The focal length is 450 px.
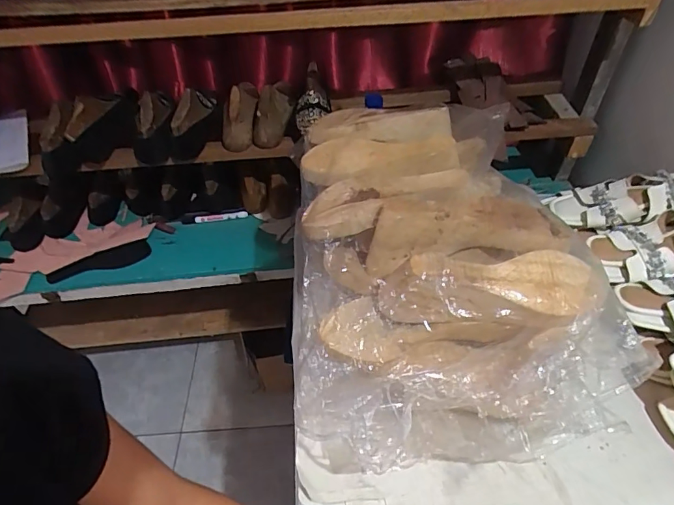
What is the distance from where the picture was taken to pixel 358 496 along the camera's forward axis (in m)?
0.49

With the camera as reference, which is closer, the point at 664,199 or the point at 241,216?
the point at 664,199

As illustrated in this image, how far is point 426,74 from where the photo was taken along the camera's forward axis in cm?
105.2

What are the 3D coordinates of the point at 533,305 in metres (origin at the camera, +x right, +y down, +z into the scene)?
(0.184, 0.050, 0.414)

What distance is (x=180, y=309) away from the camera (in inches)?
55.50

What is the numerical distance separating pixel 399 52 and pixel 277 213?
504mm

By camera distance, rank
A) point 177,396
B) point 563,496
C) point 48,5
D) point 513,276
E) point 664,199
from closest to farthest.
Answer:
point 513,276, point 563,496, point 664,199, point 48,5, point 177,396

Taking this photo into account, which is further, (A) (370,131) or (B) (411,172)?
(A) (370,131)

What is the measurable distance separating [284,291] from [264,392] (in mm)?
317

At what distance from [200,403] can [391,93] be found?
3.548ft

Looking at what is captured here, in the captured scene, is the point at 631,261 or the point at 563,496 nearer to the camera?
the point at 563,496

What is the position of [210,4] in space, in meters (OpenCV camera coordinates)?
(-0.244, -0.478, 0.865)

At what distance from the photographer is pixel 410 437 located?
0.42 meters

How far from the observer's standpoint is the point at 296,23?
0.70 metres

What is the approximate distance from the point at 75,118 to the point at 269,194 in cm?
39.8

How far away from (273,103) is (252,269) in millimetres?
344

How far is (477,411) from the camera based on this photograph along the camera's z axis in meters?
0.44

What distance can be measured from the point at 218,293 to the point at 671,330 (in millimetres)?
1166

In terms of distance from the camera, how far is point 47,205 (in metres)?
1.02

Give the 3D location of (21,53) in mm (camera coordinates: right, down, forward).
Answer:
(-638, -403, 919)

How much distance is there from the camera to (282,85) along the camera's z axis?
1.02 m

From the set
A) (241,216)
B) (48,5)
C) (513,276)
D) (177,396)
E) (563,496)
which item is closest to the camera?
(513,276)

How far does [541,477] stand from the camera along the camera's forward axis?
50.9 cm
